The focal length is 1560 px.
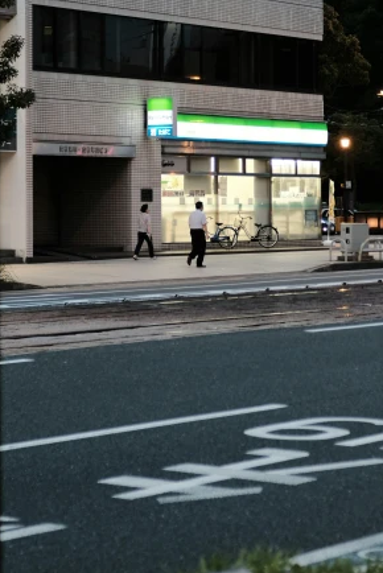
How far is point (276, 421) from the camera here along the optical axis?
35.2 ft

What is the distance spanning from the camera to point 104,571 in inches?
252

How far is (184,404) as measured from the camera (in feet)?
37.9

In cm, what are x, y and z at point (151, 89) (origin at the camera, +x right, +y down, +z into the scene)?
(-113, -553, 4344)

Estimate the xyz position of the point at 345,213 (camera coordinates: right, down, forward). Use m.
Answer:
(6.39, -3.04, 64.40)

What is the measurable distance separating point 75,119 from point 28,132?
6.65 ft

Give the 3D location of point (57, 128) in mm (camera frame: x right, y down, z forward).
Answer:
(-3494, -4112, 40502)

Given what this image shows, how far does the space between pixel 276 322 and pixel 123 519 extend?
39.2 feet

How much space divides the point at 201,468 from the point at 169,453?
0.53 metres

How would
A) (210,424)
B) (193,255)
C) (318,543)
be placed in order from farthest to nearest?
(193,255), (210,424), (318,543)

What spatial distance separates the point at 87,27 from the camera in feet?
136

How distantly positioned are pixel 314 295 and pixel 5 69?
7.62 m

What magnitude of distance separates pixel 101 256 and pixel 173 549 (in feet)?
114

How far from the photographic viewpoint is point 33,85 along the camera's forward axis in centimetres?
3975

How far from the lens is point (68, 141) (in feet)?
134

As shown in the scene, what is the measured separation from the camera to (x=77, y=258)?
40570 mm

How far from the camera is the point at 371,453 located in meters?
9.40

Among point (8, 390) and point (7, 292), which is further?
point (7, 292)

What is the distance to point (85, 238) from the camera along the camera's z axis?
44.1 m

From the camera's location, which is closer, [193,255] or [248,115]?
[193,255]

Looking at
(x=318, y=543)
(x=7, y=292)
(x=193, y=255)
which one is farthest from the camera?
(x=193, y=255)

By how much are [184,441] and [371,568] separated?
5.29m

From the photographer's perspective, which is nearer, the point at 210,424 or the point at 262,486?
the point at 262,486
